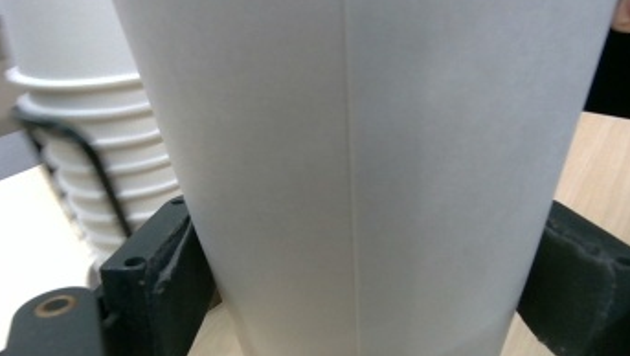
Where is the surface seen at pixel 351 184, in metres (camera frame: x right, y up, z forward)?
(0.004, -0.001, 0.046)

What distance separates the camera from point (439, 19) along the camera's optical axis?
0.037 m

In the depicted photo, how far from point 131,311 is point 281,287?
1.14 inches

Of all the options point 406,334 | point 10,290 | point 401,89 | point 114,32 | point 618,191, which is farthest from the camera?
point 618,191

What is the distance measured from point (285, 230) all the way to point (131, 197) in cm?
16.4

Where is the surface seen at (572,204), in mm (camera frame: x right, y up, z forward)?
(197, -20, 298)

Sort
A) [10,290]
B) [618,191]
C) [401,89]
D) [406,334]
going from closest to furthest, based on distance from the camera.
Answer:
[401,89] < [406,334] < [10,290] < [618,191]

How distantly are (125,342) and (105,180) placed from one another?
0.130 m

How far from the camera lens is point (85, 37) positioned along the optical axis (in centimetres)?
16.2

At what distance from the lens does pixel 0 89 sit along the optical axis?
130.9cm

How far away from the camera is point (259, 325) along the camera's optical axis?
7.1cm

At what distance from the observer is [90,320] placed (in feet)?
0.201

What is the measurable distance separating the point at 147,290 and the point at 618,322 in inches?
2.93

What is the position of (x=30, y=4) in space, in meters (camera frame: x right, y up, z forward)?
(-0.110, 0.067, 0.156)

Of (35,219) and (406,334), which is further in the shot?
(35,219)

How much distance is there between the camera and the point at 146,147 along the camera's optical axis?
0.188 metres

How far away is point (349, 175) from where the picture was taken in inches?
1.79

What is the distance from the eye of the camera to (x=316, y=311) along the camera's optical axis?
6.0 cm

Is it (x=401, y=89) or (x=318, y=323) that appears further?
(x=318, y=323)

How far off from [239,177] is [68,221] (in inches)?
13.16

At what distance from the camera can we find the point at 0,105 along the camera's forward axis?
1322 millimetres

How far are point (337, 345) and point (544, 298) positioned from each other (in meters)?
0.040

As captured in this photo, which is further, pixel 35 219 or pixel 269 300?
pixel 35 219
